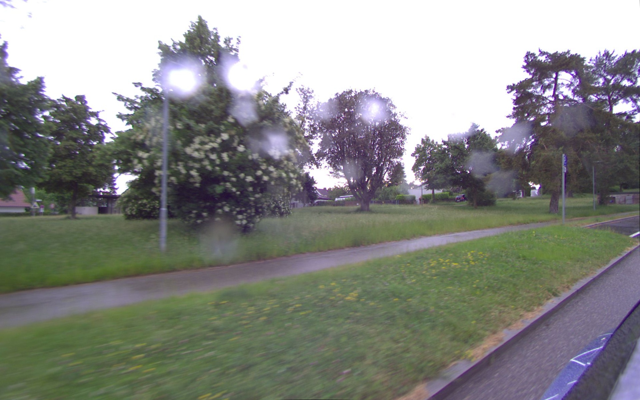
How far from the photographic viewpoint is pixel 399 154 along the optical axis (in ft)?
107

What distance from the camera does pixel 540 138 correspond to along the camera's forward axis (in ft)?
91.7

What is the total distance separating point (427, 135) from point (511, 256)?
145ft

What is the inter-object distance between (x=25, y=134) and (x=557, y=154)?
33.2m

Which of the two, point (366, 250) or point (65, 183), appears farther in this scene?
point (65, 183)

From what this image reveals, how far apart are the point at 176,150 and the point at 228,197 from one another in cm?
229

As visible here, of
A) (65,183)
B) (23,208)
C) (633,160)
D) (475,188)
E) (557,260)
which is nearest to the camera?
(557,260)

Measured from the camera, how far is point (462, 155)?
36.2 meters

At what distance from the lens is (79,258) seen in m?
5.71

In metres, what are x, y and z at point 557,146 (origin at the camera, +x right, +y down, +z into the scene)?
(17.91, -3.55, 24.54)

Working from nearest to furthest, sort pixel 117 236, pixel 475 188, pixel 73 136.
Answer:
pixel 117 236 < pixel 73 136 < pixel 475 188

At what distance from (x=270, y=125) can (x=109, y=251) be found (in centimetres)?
535

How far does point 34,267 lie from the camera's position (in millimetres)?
5273

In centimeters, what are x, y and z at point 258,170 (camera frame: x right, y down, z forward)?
(-160, -68, 928)

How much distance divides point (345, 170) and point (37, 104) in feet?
76.5

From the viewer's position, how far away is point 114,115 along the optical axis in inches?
570

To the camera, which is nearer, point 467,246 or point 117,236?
point 467,246

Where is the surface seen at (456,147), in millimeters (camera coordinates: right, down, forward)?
(15891, -5333, 37361)

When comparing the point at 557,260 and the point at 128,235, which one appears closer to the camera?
the point at 557,260

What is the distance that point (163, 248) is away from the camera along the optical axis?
6.88 meters

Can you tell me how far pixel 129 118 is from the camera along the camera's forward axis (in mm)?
14285

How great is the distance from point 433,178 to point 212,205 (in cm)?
4183

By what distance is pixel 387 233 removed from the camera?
1124cm
